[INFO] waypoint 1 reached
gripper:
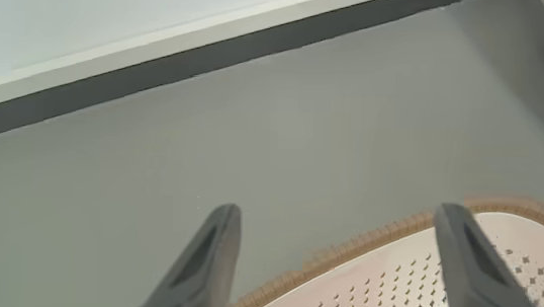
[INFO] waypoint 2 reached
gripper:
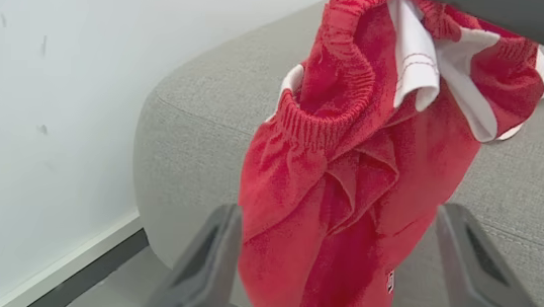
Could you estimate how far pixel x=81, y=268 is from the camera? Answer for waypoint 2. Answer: Approximately 71.2 centimeters
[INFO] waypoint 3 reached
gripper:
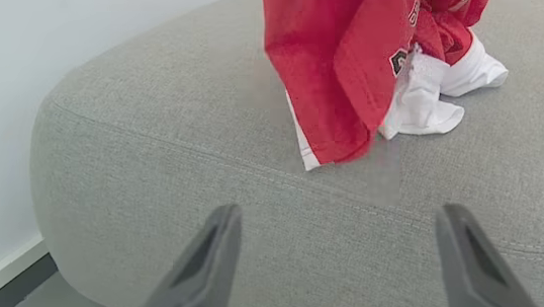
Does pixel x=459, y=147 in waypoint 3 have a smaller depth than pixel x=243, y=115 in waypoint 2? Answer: Yes
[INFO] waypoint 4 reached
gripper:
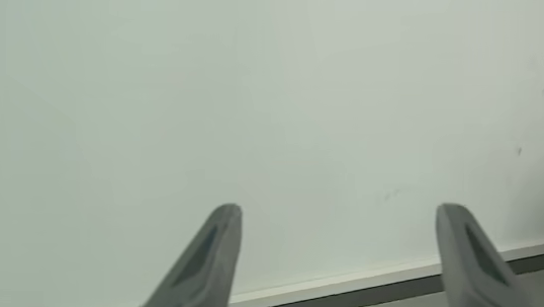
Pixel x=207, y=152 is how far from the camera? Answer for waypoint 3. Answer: Approximately 40.6 centimeters
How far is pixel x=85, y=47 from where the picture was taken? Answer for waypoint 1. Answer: Approximately 53.6 centimeters
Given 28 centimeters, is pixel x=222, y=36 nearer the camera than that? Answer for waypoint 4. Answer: No
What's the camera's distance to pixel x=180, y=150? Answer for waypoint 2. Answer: Approximately 51.5 centimeters
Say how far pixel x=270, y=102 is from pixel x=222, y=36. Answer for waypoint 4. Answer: Approximately 9.4 centimeters
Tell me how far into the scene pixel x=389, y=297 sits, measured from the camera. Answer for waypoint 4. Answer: Approximately 76.6 centimeters
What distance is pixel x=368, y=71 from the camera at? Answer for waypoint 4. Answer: Approximately 58.1 centimeters
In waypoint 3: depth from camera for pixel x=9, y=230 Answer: Approximately 64.7 centimeters
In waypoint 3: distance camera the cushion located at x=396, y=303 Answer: Approximately 35.2 centimeters
